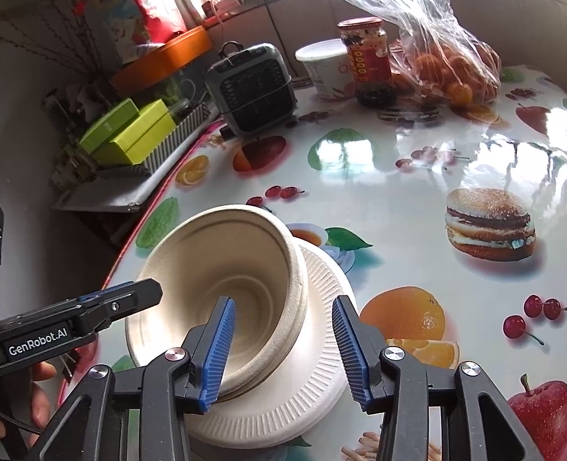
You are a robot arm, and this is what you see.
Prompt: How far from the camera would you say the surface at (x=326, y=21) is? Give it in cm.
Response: ~47.8 cm

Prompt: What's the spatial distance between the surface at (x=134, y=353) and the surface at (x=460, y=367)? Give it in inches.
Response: ~6.7 in

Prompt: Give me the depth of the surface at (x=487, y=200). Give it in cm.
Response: ~19.6 cm

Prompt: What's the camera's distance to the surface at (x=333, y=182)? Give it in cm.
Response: ~27.9 cm

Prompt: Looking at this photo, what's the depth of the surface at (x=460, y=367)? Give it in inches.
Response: ~2.5 in

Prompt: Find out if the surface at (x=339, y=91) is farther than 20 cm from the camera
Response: yes

